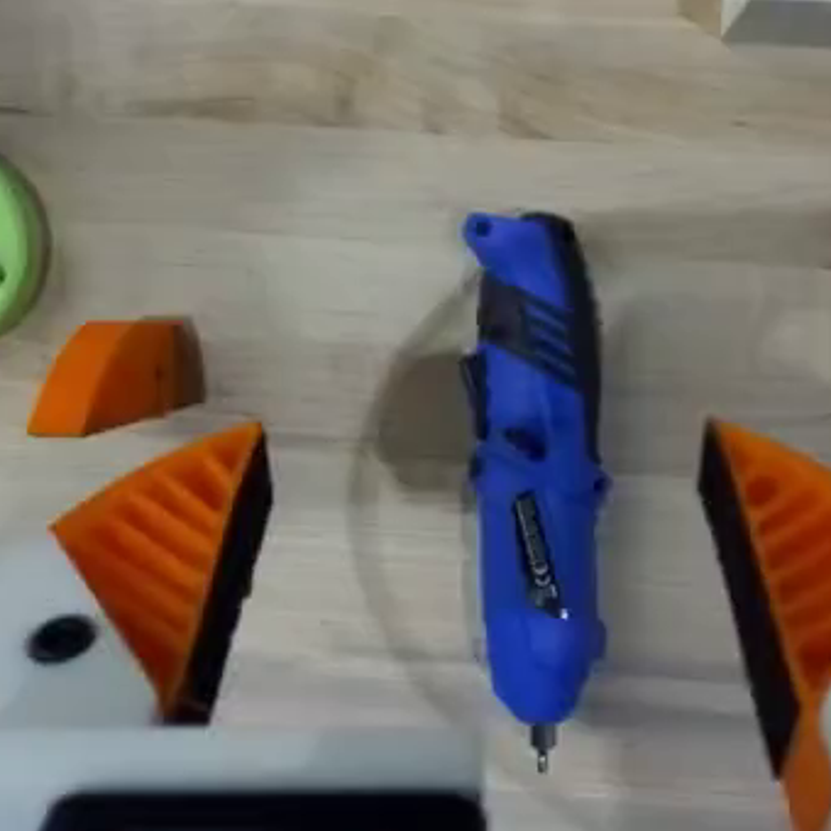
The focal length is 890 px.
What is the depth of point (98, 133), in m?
0.38
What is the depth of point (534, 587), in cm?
34.0
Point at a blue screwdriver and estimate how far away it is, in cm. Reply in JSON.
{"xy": [531, 367], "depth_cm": 34.1}
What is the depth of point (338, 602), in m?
0.39
